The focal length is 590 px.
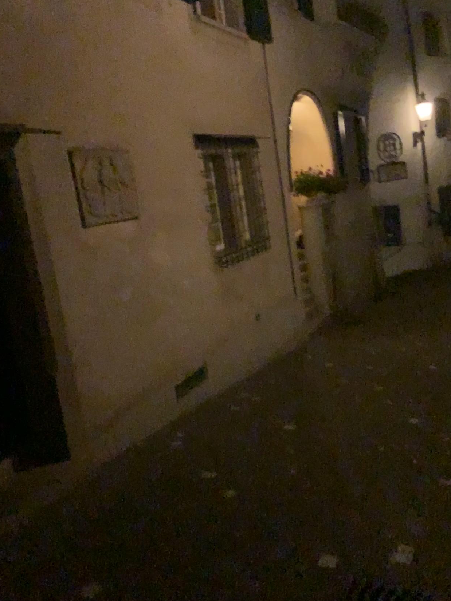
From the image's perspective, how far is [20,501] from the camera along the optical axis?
3.77 metres

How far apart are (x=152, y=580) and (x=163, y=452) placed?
1.74 metres

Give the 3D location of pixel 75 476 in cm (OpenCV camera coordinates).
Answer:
(-104, 123, 414)

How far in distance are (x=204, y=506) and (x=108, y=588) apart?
0.89 m

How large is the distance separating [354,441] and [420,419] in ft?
2.31

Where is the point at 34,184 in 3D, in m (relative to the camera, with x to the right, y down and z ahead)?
(-1.31, -0.80, 4.01)

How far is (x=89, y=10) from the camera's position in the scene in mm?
4635

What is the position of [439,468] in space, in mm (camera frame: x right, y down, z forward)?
(1428, 1123, 3953)

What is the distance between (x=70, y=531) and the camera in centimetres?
346

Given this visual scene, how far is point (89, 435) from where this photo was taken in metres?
4.52

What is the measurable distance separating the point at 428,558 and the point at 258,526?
93cm

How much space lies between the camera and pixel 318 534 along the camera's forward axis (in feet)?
10.6

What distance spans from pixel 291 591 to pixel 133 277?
2.92 meters

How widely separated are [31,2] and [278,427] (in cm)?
376

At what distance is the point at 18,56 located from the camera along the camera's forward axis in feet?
12.8

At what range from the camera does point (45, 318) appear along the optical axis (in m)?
4.09

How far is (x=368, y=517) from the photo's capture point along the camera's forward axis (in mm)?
3376

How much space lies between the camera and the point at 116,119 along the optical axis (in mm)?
4884
